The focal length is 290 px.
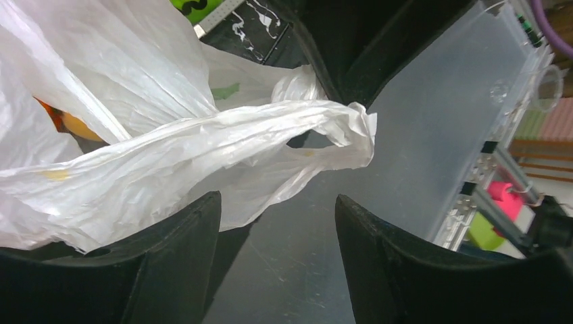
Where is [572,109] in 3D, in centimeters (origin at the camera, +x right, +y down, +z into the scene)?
(173.7, -33.0, 172.2)

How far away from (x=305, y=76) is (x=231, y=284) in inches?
15.03

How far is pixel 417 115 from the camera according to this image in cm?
55.3

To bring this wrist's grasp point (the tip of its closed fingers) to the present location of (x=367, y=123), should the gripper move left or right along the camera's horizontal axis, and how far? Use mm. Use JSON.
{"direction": "right", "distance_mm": 39}

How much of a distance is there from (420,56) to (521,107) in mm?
357

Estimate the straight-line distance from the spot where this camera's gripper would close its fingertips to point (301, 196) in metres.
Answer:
0.319

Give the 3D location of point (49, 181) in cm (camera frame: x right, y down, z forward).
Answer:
(-9.6, 0.7, 11.9)

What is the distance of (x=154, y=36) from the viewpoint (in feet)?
0.431

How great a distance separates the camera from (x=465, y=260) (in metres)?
0.065

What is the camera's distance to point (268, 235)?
1.469ft

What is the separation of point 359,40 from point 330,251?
44.3 centimetres

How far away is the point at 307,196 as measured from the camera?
47.0cm

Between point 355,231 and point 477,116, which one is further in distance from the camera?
point 477,116

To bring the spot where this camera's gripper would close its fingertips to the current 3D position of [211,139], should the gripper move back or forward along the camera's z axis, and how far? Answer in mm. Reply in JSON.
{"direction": "back", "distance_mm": 29}

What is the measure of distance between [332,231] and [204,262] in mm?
406

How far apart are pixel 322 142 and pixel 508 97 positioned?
51.5cm

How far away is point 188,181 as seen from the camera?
131mm

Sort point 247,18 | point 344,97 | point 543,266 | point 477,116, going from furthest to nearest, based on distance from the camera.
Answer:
point 477,116 > point 247,18 > point 344,97 > point 543,266

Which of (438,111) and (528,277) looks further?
(438,111)

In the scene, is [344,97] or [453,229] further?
[453,229]

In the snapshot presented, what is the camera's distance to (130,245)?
0.264 feet

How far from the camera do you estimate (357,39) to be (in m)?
0.111

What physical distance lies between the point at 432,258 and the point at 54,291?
75 mm

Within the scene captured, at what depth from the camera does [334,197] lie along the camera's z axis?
1.614ft

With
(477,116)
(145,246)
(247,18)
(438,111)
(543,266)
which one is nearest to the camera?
(543,266)

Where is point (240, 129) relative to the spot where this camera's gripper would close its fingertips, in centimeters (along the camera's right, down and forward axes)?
(-1.4, -3.2, -2.9)

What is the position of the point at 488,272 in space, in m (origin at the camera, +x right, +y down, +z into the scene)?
(0.030, 0.016, 0.042)
